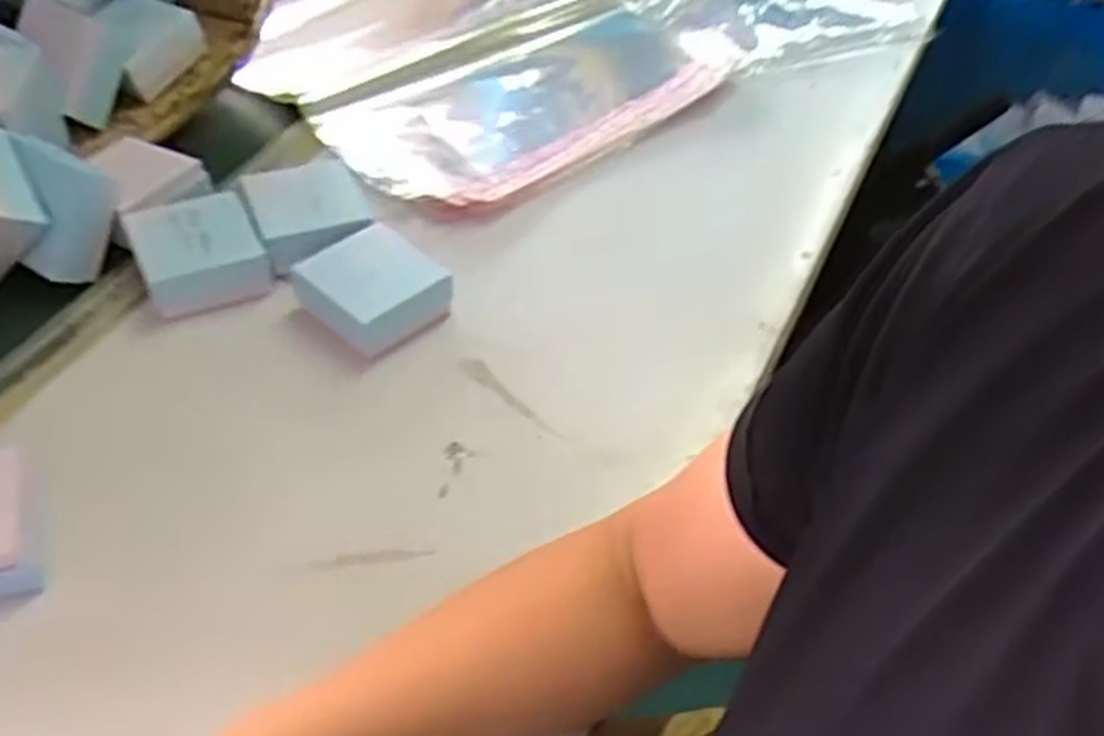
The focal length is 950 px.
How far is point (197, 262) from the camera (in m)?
0.625
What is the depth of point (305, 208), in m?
0.652
